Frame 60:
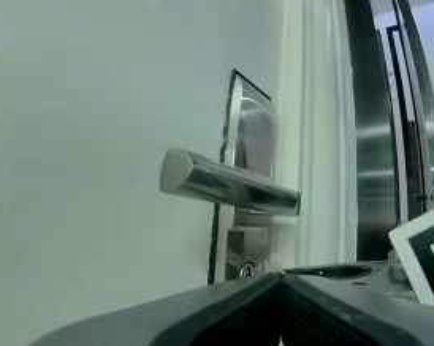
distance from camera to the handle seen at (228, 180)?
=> 12.2 centimeters
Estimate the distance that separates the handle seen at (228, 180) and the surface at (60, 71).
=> 11.6 centimeters
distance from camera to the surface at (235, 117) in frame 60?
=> 22.6 centimeters
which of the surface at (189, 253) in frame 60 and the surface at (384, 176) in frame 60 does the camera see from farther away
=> The surface at (384, 176) in frame 60
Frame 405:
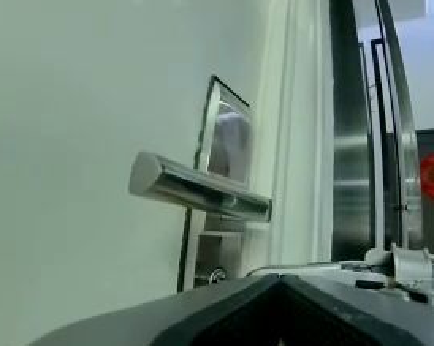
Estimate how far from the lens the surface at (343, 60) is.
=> 62.2 centimeters
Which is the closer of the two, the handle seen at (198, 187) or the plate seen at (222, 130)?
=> The handle
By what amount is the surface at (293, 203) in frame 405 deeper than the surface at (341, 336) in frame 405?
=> 22.8 centimeters
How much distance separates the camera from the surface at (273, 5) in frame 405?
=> 34.4 centimeters
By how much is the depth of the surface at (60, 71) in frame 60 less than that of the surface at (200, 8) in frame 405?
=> 9.8 centimeters
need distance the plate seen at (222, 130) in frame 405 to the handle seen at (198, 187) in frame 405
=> 12.8 centimeters
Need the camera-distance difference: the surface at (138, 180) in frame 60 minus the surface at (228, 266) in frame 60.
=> -4.1 centimeters
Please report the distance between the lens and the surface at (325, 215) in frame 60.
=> 27.9 centimeters
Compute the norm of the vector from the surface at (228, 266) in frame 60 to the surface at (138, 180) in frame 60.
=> 10.6 centimeters
